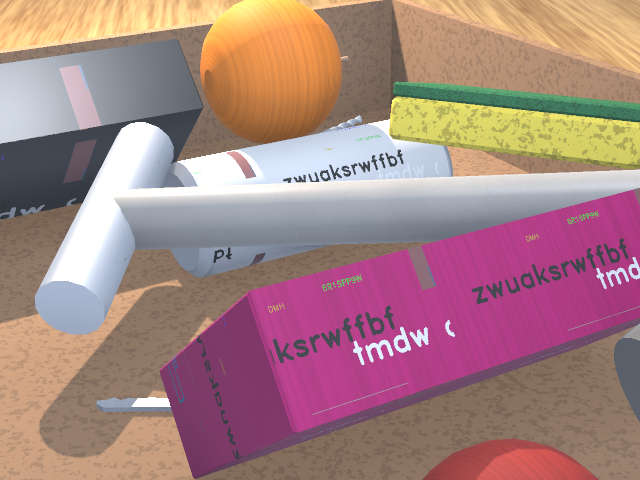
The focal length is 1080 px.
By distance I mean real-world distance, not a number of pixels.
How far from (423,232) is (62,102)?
18.7cm

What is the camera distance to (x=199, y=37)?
0.630m

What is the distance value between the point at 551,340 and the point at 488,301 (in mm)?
22

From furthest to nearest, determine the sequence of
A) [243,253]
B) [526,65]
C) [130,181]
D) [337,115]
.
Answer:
1. [337,115]
2. [526,65]
3. [243,253]
4. [130,181]

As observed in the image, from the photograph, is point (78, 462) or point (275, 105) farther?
point (275, 105)

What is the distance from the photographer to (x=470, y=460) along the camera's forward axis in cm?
26.7

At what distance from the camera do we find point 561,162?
1.895 ft

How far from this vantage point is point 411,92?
453 millimetres

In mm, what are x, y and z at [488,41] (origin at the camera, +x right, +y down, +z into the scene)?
(95, -112, 610)

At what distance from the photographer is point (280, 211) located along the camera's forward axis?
41.8 cm

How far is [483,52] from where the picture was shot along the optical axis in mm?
616

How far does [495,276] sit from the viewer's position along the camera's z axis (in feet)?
1.011

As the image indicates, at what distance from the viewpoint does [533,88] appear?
0.584 m

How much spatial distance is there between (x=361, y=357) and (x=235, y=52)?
0.775 feet

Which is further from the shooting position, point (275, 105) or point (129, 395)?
point (275, 105)

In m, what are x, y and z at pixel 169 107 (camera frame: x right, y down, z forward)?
(-0.071, -0.063, 0.512)

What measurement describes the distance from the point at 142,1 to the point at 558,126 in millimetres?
693

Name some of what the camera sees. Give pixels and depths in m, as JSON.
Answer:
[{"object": "box", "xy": [403, 329], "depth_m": 0.292}]
